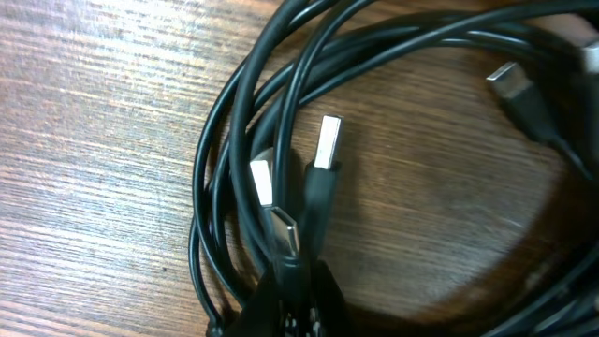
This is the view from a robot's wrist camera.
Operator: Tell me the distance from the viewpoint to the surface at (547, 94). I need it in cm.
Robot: 8.1
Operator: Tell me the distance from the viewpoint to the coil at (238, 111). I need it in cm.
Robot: 8.0
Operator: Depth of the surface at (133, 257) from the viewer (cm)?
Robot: 10.8
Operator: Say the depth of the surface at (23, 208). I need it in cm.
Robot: 10.3
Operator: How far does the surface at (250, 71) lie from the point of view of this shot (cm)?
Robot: 7.8
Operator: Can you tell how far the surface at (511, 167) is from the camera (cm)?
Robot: 9.1
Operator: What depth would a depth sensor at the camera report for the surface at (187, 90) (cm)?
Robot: 8.8
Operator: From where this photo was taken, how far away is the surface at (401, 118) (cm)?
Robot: 8.8
